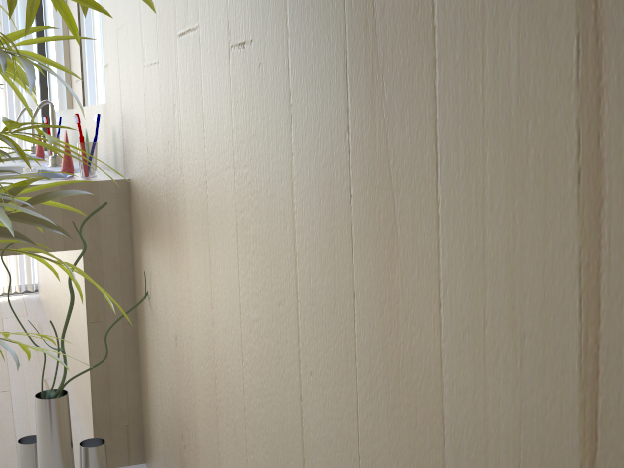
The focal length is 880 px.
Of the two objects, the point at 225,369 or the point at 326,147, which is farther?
the point at 225,369

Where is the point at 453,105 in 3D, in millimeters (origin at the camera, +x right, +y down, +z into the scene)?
(114, -104, 716)

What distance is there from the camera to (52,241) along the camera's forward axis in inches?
88.0

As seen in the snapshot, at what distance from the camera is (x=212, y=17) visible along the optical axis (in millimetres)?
1387

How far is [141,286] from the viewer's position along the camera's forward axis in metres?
2.23

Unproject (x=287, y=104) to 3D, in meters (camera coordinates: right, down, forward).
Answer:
(-0.03, -0.16, 1.09)

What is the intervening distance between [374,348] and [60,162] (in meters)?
2.07

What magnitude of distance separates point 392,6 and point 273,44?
344mm

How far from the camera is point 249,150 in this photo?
1.26 meters

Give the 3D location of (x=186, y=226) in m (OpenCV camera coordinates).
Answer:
(-0.24, -0.01, 1.68)

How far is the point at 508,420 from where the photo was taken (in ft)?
2.24

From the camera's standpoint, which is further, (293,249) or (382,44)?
(293,249)

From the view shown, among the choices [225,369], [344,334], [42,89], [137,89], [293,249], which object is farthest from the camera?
[42,89]

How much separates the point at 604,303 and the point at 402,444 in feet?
1.14

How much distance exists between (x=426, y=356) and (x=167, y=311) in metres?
1.21

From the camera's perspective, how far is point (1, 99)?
14.7ft

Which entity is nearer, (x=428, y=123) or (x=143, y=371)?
(x=428, y=123)

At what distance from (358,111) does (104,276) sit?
1.54 meters

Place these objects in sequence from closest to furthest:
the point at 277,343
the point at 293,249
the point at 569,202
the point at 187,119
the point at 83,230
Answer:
the point at 569,202, the point at 293,249, the point at 277,343, the point at 187,119, the point at 83,230

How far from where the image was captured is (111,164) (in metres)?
2.58

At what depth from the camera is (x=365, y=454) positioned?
3.11 feet

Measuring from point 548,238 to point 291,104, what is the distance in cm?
52

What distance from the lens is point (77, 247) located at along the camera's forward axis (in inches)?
89.0
